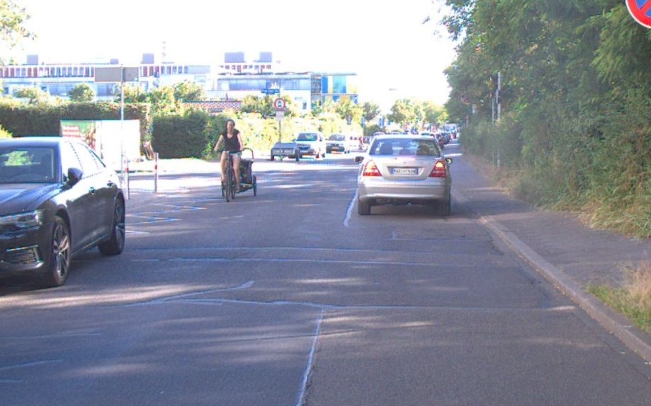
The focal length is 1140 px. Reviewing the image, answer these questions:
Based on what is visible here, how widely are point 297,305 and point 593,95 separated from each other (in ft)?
43.8

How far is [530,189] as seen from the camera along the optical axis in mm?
23488

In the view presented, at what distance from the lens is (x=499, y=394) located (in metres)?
6.70

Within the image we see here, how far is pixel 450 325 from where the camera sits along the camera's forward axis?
9.18m

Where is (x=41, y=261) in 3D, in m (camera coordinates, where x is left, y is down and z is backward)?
(2.73, 0.53, -11.28)

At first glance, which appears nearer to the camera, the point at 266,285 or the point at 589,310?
the point at 589,310

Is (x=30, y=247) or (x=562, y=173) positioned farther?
(x=562, y=173)

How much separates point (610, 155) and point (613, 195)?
631 mm

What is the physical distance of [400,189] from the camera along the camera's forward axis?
1969 cm

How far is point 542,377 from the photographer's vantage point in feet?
23.7

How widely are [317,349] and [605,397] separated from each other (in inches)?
87.2

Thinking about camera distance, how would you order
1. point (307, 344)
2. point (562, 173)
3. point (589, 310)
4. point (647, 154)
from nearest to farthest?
1. point (307, 344)
2. point (589, 310)
3. point (647, 154)
4. point (562, 173)

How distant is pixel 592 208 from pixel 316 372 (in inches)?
515

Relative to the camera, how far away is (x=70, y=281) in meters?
11.9

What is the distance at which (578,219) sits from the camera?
1843 cm

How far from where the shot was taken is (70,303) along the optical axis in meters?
10.6

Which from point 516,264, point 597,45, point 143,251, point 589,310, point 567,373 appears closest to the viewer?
point 567,373

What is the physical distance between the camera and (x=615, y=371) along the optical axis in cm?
737

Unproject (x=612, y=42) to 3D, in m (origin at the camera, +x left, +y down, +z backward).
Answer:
(-4.51, -2.40, -17.66)

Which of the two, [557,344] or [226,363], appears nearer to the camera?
[226,363]

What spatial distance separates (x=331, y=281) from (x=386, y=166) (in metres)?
8.19

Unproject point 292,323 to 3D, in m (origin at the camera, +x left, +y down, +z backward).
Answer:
(0.26, 0.92, -9.29)

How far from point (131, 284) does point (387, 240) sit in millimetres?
5104
